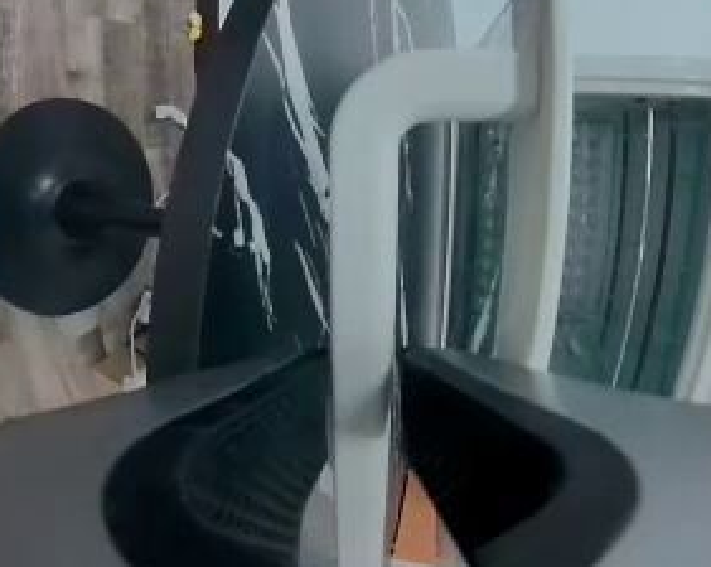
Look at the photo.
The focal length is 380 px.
Question: Along the viewing direction, how far away is the door handle at (x=366, y=185)? Spell it out.
Answer: Nine centimetres

Question: Along the viewing direction, how far away is the point at (x=177, y=293)? Spell it out.
Answer: Eight centimetres

Question: Along the viewing direction, how far away is the point at (x=636, y=36)? Spell it out.
Answer: Fifty-three centimetres

